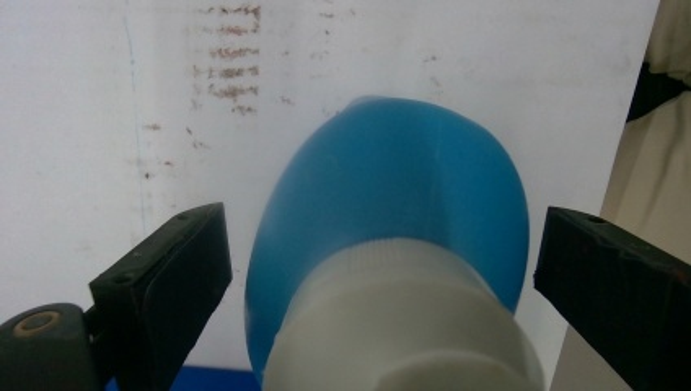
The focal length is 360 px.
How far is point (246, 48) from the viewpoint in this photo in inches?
8.51

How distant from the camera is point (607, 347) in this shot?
0.246 ft

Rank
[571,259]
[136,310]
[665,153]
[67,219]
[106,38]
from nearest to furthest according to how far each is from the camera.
[136,310]
[571,259]
[106,38]
[67,219]
[665,153]

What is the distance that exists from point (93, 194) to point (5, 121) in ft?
0.217

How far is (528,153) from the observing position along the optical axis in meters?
0.239

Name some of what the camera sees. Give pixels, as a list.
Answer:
- white cap (400, 325)

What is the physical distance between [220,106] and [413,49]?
0.126 m

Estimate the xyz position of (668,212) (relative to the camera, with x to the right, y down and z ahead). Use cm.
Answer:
(30.2, 1.5, 32.8)

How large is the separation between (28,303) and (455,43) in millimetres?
341

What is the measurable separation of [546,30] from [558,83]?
0.035 metres

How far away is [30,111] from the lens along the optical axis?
21.8cm

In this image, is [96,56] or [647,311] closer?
[647,311]

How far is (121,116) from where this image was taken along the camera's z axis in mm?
219

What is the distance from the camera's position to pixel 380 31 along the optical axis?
220 millimetres

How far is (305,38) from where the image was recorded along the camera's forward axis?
218 millimetres

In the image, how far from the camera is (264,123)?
0.225 m

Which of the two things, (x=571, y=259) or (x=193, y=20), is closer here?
(x=571, y=259)

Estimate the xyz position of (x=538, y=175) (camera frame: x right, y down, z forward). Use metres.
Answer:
(0.133, -0.015, 0.243)
